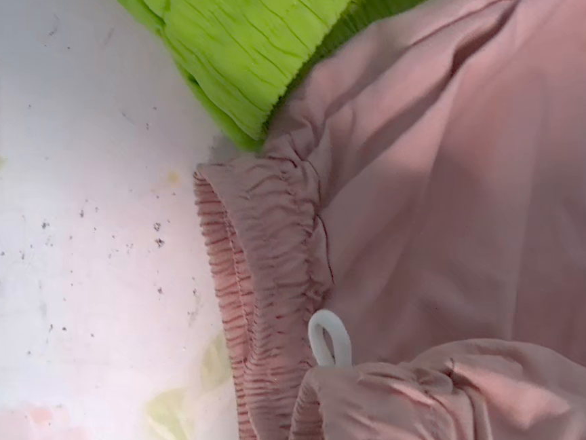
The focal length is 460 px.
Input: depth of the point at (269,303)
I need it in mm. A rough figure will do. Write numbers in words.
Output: One hundred eighty-three millimetres
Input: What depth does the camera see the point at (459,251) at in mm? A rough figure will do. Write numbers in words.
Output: Two hundred thirty-three millimetres
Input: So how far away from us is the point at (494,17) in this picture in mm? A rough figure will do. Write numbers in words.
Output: Two hundred six millimetres
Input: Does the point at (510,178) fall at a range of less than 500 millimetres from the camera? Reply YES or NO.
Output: YES
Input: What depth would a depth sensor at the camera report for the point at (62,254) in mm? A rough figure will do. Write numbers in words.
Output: Two hundred nine millimetres
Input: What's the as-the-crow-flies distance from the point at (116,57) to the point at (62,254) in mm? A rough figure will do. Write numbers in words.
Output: Seventy-nine millimetres
